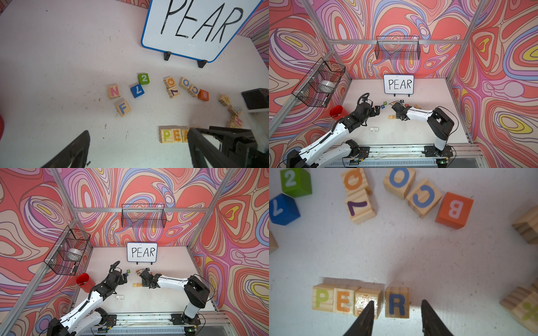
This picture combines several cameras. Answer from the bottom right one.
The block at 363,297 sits 5.0 centimeters from the gripper's fingertips.
